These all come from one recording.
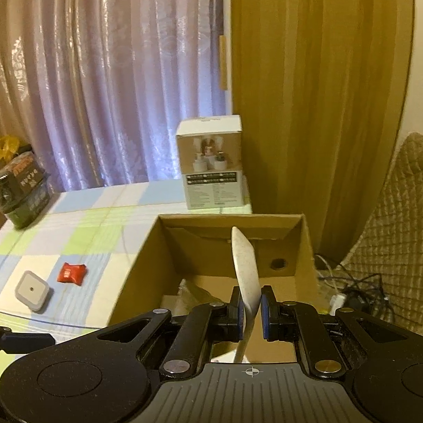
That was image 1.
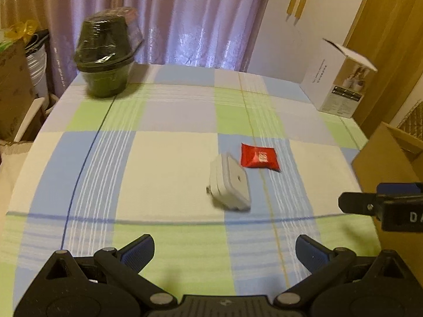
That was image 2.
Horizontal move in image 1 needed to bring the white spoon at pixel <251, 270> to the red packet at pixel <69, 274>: left.
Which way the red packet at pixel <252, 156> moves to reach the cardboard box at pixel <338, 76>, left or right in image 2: right.
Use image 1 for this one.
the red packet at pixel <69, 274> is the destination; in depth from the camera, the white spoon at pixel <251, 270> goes farther
